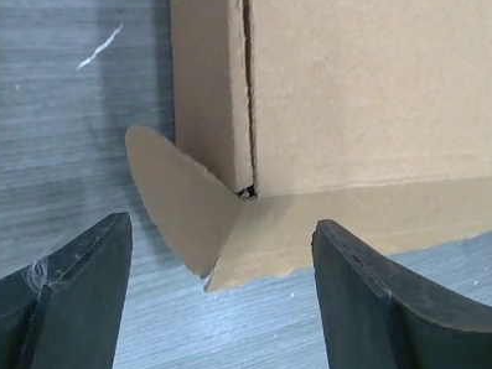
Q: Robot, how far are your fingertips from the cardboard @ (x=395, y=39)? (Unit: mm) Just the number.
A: 96
